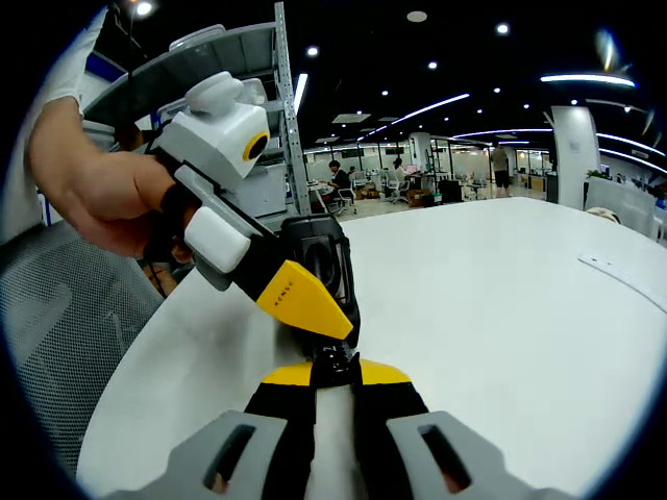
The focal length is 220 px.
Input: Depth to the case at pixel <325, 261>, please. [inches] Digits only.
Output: 5.3
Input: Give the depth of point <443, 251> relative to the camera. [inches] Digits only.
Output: 10.8
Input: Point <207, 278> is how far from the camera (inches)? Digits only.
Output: 4.5
